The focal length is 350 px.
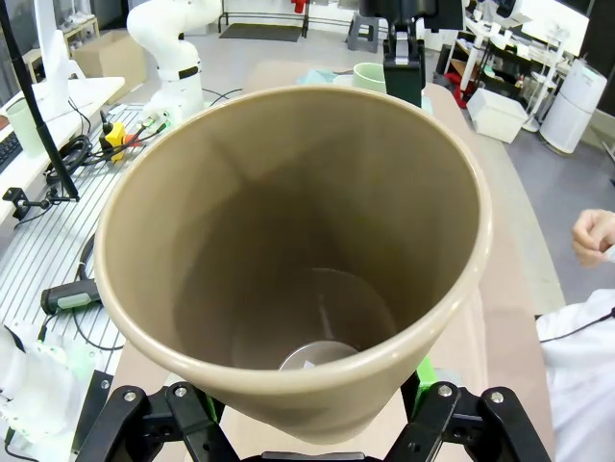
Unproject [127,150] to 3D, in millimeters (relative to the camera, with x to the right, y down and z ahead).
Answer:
(-515, -248, 858)

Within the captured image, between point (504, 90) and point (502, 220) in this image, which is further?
point (504, 90)

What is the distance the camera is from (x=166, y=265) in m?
0.10

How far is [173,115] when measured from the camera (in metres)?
0.85

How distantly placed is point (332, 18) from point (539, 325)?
4.29 m

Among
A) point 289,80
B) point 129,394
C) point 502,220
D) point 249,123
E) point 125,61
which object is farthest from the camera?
point 125,61

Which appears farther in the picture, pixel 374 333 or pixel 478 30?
pixel 478 30

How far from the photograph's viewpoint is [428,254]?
10.9 cm

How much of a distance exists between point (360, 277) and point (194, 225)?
0.255 ft

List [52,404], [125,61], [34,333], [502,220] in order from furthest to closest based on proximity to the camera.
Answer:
[125,61], [502,220], [34,333], [52,404]

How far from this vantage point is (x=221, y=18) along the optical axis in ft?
11.52

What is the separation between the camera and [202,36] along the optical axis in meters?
3.40

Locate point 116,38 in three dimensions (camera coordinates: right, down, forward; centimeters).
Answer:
(-158.8, -163.8, 218.3)

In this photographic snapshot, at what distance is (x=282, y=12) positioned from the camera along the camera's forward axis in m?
3.56

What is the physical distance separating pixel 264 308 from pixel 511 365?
1.406 ft

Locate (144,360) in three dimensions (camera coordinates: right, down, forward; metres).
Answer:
(-0.210, 0.152, 0.385)

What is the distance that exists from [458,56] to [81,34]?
145.17 inches

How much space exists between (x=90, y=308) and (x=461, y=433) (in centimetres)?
67.6

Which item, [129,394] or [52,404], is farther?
[52,404]

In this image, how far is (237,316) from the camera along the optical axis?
0.14m

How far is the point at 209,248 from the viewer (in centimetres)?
12.4

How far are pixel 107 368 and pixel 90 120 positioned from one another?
0.79 metres

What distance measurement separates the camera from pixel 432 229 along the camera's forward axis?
0.337 feet
